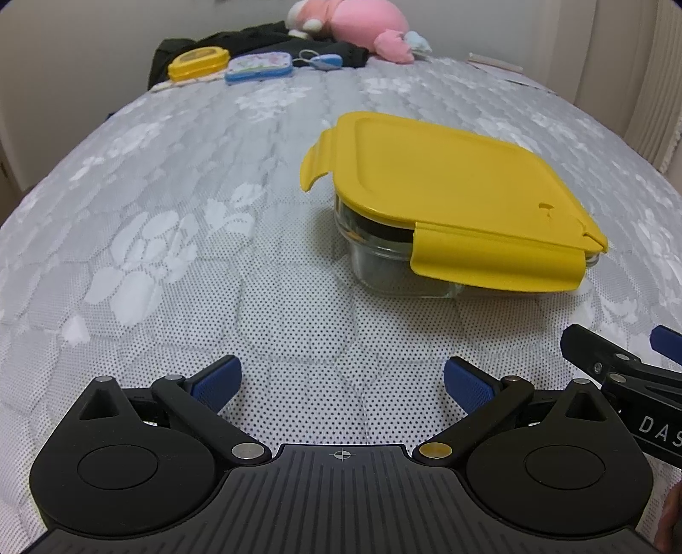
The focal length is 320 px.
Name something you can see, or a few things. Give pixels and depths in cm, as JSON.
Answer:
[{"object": "yellow lid", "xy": [443, 183], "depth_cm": 17.8}]

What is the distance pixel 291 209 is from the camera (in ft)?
0.866

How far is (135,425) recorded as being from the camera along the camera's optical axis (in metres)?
0.061

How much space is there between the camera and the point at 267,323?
0.617 ft

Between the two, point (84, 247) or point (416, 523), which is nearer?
point (416, 523)

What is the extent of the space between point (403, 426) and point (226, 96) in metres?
0.617

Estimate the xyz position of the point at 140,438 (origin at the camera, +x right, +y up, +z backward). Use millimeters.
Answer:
(-46, -36, -57)

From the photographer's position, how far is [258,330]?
0.185 m

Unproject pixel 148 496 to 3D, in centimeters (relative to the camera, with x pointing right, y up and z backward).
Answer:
(-3.6, -4.0, -4.1)

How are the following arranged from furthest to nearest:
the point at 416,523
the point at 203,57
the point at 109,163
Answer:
the point at 203,57
the point at 109,163
the point at 416,523

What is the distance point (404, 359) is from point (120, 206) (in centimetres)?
30.6

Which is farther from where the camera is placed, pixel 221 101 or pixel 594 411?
pixel 221 101

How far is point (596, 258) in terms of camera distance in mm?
163

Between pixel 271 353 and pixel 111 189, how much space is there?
0.298 metres

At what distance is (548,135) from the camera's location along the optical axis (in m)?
0.473

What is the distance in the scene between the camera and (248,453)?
2.38 inches

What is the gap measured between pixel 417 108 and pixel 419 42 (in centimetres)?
57.1

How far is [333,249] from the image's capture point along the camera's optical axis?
23.5cm
